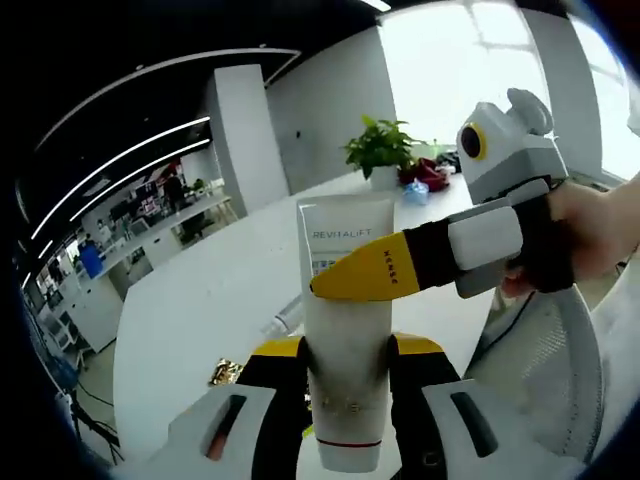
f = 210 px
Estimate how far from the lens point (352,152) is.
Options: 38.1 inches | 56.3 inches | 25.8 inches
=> 38.1 inches
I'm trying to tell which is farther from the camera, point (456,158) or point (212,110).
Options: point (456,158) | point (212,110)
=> point (212,110)
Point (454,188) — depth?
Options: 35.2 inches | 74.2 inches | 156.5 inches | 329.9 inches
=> 35.2 inches
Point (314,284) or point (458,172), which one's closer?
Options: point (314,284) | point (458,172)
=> point (314,284)
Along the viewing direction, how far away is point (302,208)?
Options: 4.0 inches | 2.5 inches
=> 4.0 inches
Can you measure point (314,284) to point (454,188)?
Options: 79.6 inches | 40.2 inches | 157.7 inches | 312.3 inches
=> 40.2 inches
